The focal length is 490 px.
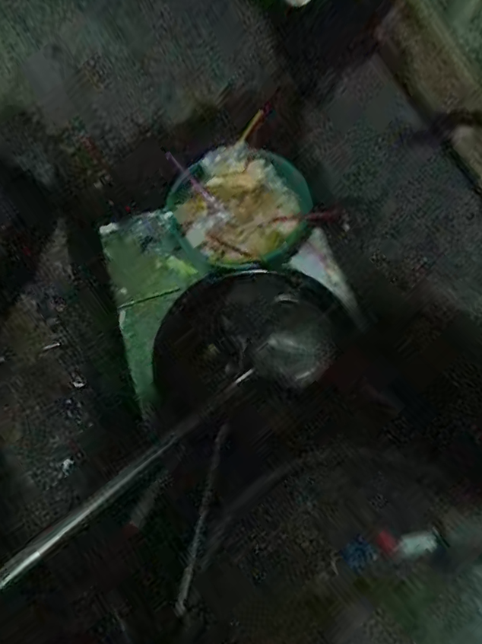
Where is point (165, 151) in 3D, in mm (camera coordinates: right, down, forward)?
(-120, -271, 784)

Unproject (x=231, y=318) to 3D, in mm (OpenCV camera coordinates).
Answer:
(-14, -5, 745)

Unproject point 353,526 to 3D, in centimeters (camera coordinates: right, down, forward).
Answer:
(12.6, 22.9, 55.4)

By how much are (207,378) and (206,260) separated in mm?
208

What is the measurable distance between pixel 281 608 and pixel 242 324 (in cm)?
37.4

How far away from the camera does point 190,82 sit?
0.733 metres

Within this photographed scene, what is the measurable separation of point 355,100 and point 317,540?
673 millimetres

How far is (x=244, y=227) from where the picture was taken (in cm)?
81.0

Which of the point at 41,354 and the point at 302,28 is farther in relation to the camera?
the point at 302,28

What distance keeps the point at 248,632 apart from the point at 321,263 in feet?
1.822

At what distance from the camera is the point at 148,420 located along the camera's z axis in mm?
692

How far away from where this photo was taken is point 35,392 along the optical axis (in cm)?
59.4

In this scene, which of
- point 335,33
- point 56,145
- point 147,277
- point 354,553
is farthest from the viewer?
point 147,277

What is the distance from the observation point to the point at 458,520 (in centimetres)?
55.3

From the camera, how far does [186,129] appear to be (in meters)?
0.781

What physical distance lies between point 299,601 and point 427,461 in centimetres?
20.8

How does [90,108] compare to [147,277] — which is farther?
[147,277]

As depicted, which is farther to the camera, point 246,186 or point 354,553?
point 246,186

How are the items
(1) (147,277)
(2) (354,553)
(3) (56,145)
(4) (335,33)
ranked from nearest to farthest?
(2) (354,553) → (3) (56,145) → (4) (335,33) → (1) (147,277)

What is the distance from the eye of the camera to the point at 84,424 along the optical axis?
0.643 meters

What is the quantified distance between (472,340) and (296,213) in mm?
347

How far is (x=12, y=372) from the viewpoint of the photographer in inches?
22.26

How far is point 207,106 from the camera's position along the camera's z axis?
0.771m
